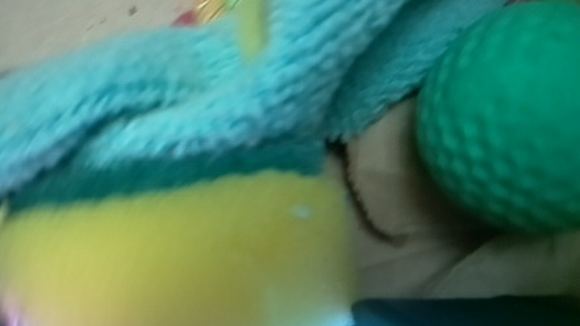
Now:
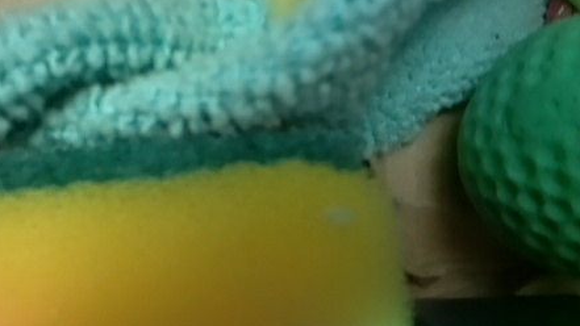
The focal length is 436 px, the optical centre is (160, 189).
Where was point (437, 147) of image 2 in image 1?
[401, 119]
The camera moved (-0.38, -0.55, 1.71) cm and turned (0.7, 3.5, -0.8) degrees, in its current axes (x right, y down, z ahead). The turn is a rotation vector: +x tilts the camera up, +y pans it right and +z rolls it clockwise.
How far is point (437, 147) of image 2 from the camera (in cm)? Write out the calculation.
Match in image 1: (401, 119)
Lens distortion: too large to triangulate
Estimated depth ≈ 7.3 cm
